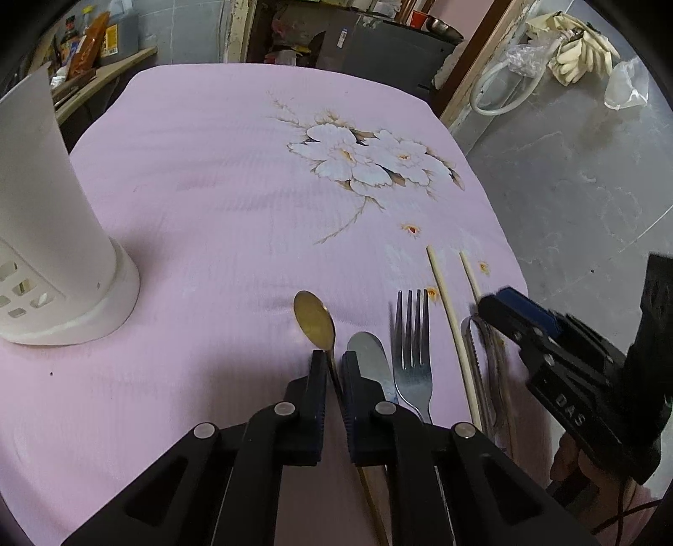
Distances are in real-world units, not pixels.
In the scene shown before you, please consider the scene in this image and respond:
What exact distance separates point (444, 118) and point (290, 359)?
0.950m

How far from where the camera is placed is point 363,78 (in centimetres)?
80.2

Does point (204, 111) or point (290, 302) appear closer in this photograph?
point (290, 302)

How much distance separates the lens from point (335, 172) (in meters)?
0.192

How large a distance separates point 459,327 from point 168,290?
0.179 metres

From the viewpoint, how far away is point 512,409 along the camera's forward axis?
0.458ft

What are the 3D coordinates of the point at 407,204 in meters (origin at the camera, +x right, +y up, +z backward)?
(0.061, 0.071, -0.195)

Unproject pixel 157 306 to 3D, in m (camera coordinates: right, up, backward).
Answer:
(-0.094, -0.007, -0.115)

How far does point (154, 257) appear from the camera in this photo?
0.125m

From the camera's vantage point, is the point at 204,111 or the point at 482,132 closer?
the point at 204,111

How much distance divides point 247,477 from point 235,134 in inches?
9.39

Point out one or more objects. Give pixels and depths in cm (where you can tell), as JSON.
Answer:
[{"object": "gold spoon", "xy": [314, 321], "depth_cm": 13.1}, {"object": "white utensil holder", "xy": [55, 235]}, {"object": "fork", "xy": [412, 336], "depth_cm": 14.5}, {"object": "butter knife", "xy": [367, 355], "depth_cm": 13.4}]

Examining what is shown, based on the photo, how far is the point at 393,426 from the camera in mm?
70

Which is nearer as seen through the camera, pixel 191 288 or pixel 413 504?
pixel 413 504

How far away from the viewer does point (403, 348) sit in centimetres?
14.0

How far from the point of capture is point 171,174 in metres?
0.150

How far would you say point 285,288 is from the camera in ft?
0.451

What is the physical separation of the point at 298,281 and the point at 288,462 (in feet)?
0.313
